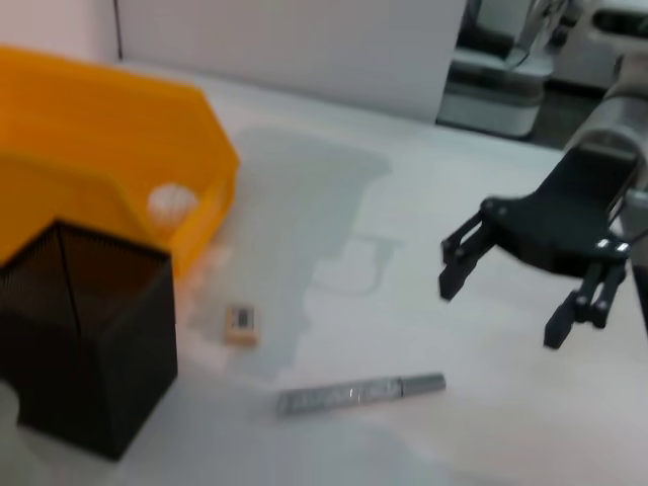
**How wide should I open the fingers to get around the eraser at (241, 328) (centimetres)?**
around 2.2 cm

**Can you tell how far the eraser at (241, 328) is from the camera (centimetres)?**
around 43.1 cm

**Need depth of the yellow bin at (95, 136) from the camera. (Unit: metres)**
around 0.514 m

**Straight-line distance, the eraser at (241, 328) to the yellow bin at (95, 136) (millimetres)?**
around 215 mm

